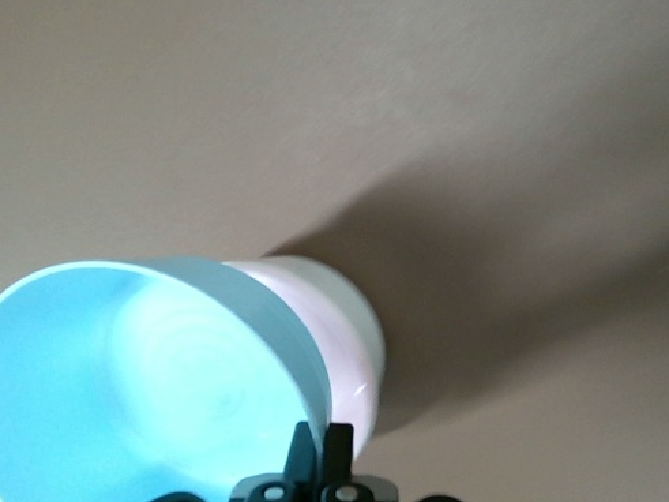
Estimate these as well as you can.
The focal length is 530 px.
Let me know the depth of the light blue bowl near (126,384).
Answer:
It's about 201 mm away.
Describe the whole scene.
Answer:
A light blue, round, open container is held close to the camera at the lower left, with a pale pinkish-white one right behind it. Dark gripper parts show at the bottom edge. The background is a plain beige-grey surface with a dark shadow stretching to the right.
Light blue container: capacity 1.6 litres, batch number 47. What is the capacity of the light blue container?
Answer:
1.6 litres
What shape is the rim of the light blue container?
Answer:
The rim is round.
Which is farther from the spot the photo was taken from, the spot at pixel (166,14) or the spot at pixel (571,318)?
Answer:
I'd go with the spot at pixel (166,14).
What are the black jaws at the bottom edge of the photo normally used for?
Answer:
Gripping and holding objects
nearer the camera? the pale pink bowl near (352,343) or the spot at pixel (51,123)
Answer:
The pale pink bowl near (352,343) is in front.
